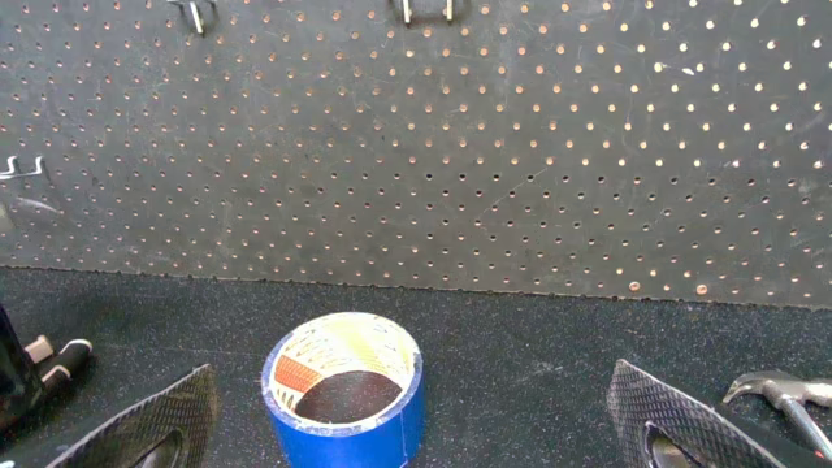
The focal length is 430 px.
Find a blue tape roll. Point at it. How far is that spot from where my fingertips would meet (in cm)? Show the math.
Where the fingertips would meet: pixel (414, 369), depth ≈ 9.9 cm
Blue tape roll: pixel (373, 442), depth ≈ 21.2 cm
Ahead = object depth - fingertip depth = 21.2 - 9.9 = 11.3 cm
Right of the fingertips ≈ -2.0 cm
Down from the fingertips ≈ 7.1 cm
Straight-line distance = sqrt(ahead^2 + right^2 + down^2) = sqrt(11.3^2 + (-2.0)^2 + 7.1^2) = 13.5 cm
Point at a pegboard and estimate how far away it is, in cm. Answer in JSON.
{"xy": [536, 147], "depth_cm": 30.8}
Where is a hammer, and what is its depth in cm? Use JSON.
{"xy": [787, 390], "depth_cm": 25.5}
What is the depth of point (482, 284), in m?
0.365
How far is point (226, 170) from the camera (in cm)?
35.6
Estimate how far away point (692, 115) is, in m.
0.283
